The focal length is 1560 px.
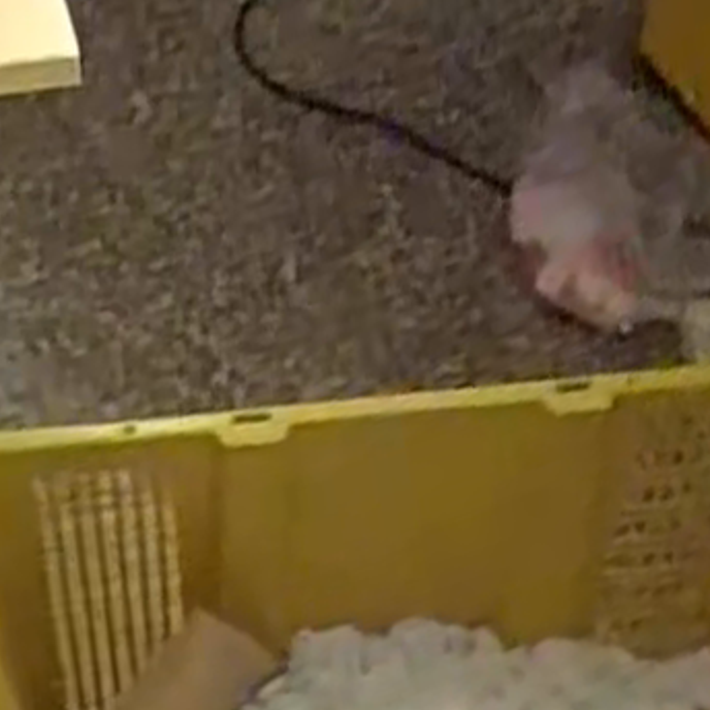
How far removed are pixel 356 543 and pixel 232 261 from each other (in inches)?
14.49

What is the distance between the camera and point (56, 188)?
1184 millimetres

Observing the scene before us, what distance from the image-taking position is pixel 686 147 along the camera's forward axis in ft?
3.637

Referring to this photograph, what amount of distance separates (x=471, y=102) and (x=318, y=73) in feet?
0.642

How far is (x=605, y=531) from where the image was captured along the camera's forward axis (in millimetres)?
851

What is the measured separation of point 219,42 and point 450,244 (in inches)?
13.27

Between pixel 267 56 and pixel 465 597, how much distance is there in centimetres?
64.2

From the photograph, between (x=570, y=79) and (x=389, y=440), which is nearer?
(x=389, y=440)

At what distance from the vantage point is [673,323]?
43.41 inches

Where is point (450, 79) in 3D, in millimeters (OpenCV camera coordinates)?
(76, -220, 1260)

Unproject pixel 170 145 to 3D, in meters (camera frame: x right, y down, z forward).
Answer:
(-0.146, -0.165, 1.227)

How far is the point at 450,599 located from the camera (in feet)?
2.848

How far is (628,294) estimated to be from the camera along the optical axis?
1.110 meters

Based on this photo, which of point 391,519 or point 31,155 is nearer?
point 391,519

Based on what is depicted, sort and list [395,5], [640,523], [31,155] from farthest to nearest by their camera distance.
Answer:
[395,5] → [31,155] → [640,523]

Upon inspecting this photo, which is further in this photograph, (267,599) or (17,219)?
(17,219)

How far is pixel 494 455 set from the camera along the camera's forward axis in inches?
31.27

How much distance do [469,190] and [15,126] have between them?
355 millimetres

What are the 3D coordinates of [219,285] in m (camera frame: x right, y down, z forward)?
(-0.097, -0.050, 1.120)

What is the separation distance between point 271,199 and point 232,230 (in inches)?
1.95

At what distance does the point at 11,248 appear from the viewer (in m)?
1.136

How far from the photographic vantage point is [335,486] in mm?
790

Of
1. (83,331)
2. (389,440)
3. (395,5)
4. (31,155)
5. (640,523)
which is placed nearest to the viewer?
(389,440)
